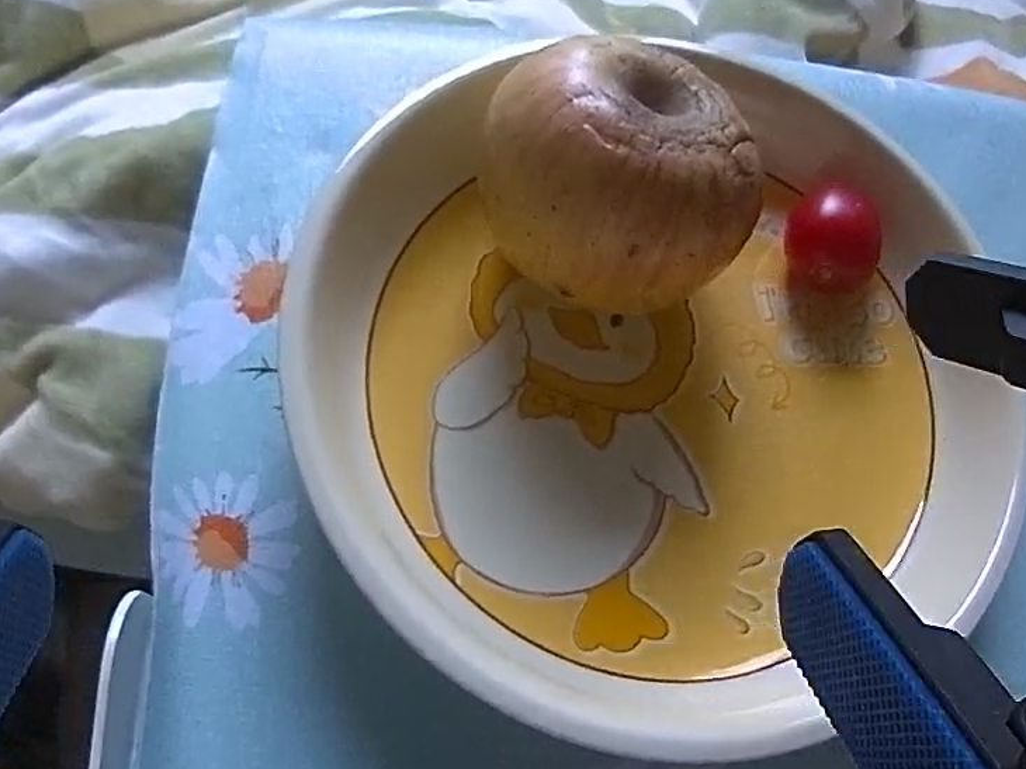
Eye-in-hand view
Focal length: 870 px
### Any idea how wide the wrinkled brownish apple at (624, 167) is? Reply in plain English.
Just about 6.7 cm.

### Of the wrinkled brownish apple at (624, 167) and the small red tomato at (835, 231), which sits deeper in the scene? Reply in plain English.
The small red tomato is further away.

